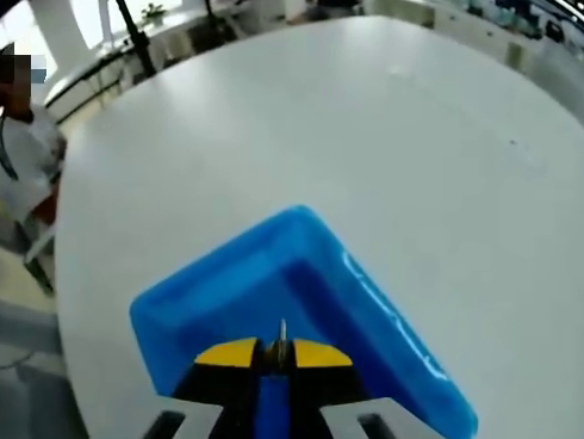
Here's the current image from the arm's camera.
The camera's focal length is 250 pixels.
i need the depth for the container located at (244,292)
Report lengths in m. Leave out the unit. 0.168
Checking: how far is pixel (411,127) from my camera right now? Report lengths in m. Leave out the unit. 0.268
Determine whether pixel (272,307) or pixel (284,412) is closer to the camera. pixel (284,412)
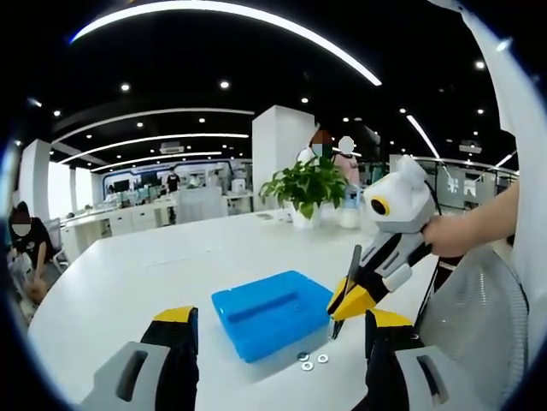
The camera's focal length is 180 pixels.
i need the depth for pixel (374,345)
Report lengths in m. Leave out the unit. 0.067
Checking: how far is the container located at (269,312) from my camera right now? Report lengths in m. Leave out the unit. 0.292
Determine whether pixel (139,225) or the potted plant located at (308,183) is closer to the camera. potted plant located at (308,183)
